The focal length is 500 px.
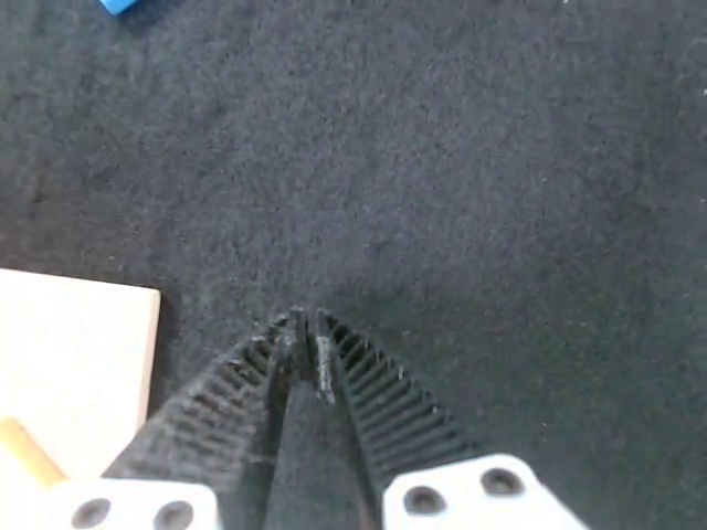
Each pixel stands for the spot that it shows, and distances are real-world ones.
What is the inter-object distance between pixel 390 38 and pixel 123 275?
97 millimetres

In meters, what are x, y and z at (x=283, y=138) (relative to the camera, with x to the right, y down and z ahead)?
(-0.017, -0.032, 0.136)

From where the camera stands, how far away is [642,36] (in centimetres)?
14.3

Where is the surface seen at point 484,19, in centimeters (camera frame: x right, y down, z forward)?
(3.8, -6.6, 13.9)

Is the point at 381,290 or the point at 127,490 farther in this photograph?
the point at 381,290

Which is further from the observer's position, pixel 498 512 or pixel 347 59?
pixel 347 59

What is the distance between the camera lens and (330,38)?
13.6 cm

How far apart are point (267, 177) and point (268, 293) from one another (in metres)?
0.03

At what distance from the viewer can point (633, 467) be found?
146 mm

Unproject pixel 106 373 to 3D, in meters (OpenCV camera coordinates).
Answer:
(-0.063, 0.030, 0.132)

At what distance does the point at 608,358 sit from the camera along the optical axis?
0.14 meters

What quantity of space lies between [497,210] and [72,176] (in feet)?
0.38

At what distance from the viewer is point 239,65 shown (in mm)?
135

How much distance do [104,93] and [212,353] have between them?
0.245 feet

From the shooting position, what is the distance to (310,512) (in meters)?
0.14

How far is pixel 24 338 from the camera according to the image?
13.0 cm

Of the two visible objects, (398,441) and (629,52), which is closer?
(398,441)

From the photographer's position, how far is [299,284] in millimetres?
137

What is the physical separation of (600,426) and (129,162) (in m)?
0.15

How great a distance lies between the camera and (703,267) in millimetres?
145
